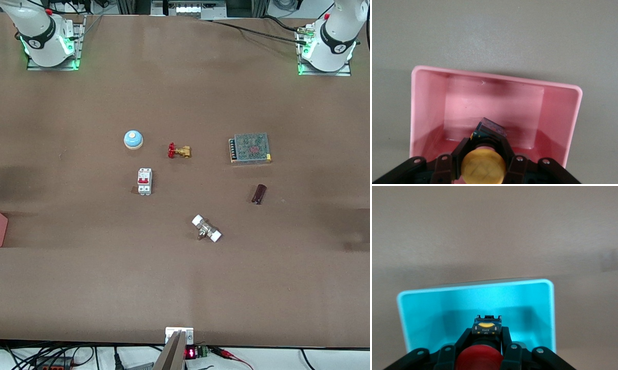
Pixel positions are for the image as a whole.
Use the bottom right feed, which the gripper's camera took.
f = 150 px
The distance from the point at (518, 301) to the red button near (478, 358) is 0.120 m.
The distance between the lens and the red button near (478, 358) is 0.097 m.
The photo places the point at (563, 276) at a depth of 0.202 m.
